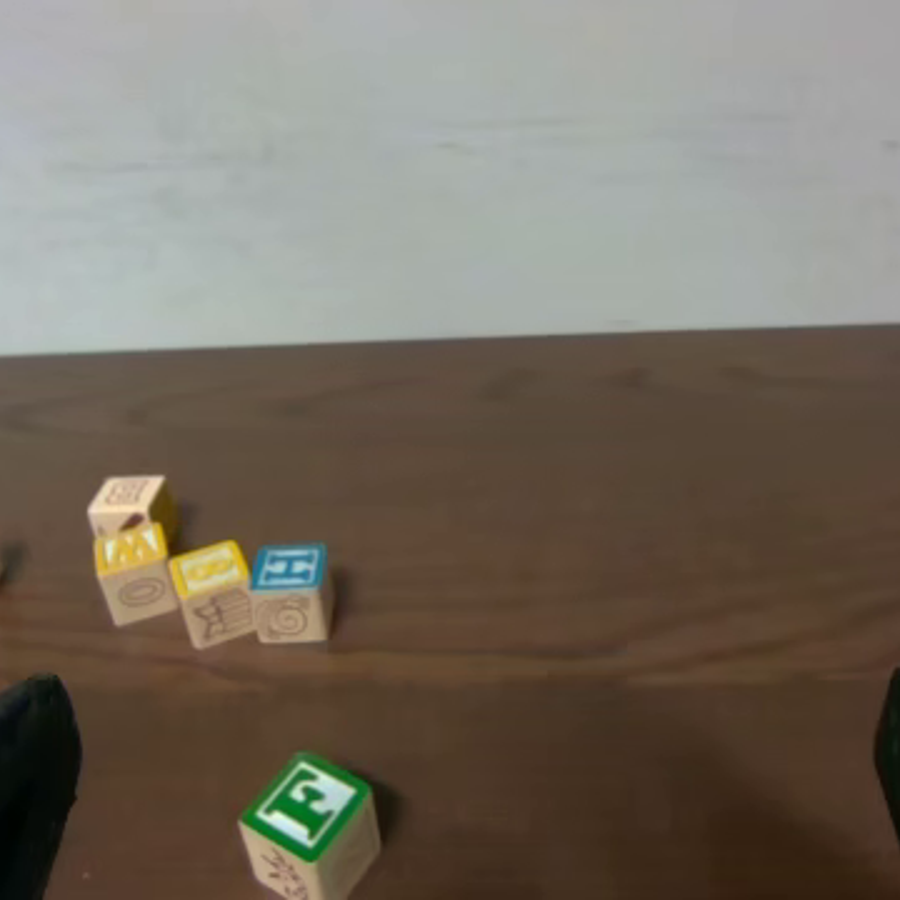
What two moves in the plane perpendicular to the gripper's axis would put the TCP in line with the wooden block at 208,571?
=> 10.7 centimetres left / 11.8 centimetres down
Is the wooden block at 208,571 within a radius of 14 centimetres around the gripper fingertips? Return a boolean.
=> false
